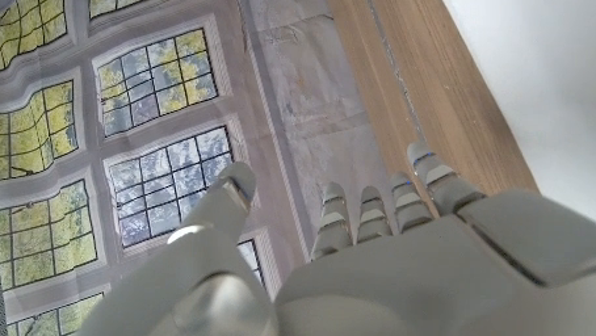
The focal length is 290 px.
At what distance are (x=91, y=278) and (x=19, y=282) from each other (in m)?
0.163

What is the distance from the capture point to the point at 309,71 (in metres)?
0.652

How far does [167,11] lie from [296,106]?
380 millimetres

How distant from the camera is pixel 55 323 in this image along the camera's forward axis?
0.683 meters

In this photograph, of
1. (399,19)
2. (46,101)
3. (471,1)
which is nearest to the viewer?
(471,1)

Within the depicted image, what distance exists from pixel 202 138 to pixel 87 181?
273 millimetres

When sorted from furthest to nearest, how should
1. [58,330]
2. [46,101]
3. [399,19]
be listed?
[46,101] > [58,330] > [399,19]

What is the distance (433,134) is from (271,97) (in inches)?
16.28

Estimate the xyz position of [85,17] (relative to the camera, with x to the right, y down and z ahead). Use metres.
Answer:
(-0.508, -0.337, 0.764)

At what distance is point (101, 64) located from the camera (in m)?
0.736

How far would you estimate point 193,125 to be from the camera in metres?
0.662

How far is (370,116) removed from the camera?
58.5 cm

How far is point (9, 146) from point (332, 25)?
0.814m

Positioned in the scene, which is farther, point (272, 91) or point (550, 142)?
point (272, 91)

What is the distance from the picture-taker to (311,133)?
63.0cm

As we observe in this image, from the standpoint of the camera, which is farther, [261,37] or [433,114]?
[261,37]

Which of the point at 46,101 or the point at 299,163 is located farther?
the point at 46,101

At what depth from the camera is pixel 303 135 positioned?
63.0 cm

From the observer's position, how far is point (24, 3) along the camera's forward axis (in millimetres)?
833

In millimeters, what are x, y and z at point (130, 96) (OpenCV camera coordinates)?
(-374, -150, 704)

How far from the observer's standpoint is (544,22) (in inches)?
4.92

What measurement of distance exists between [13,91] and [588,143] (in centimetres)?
109.3

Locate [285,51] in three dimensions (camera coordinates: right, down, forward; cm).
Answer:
(-2.4, -24.2, 66.5)
